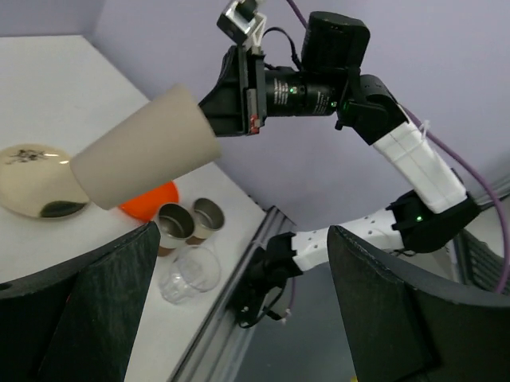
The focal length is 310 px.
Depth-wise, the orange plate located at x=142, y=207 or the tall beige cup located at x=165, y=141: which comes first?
the tall beige cup

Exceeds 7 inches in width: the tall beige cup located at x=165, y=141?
no

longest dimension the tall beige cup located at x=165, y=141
about 13.7 centimetres

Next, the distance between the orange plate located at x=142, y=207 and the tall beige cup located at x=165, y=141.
about 37.2 centimetres

